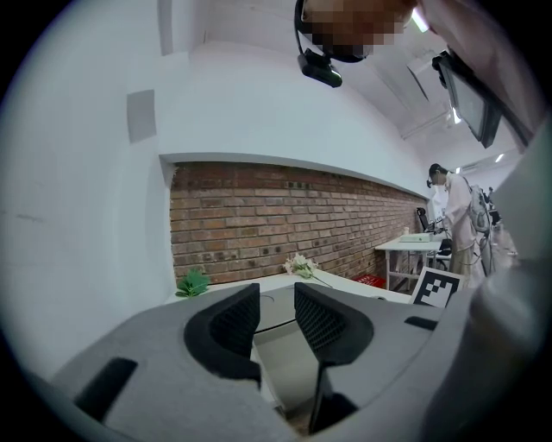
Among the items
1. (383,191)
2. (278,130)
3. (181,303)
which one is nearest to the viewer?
(181,303)

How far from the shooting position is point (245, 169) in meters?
0.762

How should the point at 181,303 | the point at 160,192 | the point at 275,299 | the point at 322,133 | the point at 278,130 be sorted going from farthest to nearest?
the point at 322,133, the point at 278,130, the point at 160,192, the point at 275,299, the point at 181,303

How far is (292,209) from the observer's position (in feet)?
2.759

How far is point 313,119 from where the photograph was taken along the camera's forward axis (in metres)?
0.829

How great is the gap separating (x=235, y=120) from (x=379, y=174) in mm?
1404

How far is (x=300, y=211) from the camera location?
861 mm

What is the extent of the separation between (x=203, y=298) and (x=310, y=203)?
89.4cm

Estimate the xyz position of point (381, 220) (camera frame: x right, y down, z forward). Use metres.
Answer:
(1.204, 0.011, 1.244)

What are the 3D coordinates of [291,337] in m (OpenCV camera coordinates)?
(0.039, 0.287, 0.249)

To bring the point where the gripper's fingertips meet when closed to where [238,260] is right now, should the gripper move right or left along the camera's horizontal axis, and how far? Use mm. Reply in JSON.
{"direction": "left", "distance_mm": 212}

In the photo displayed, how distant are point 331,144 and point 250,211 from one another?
2.539ft

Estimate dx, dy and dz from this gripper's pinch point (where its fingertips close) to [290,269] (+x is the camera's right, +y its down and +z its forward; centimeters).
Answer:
(7.2, 23.0, 59.2)

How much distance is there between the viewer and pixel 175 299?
42.1cm

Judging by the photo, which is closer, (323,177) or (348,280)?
(348,280)

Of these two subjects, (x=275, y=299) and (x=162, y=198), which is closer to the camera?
(x=275, y=299)

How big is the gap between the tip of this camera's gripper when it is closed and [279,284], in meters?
0.546

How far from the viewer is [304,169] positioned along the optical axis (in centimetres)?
92.6

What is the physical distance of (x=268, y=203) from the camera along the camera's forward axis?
0.787m

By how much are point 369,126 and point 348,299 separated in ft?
6.766

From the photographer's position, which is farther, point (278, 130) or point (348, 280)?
point (278, 130)

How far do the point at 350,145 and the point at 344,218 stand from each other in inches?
25.60

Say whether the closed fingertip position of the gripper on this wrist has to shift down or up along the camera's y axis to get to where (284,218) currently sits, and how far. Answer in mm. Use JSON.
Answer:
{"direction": "up", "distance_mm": 58}

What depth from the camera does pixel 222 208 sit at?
0.687 metres

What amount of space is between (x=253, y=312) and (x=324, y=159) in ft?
3.064

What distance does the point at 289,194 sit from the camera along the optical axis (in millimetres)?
847

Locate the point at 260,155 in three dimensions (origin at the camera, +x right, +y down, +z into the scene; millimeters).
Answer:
(-81, -343, 654)
